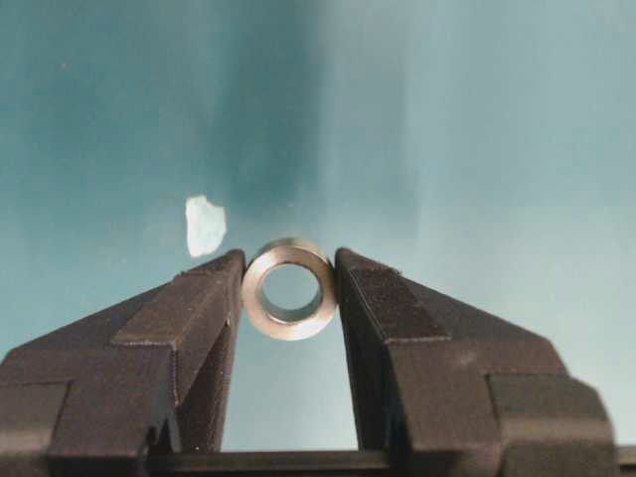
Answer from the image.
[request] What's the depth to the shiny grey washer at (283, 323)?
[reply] The shiny grey washer at (283, 323) sits about 15.7 centimetres away.
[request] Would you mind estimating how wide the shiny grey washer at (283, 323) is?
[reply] That'd be about 2.3 centimetres.
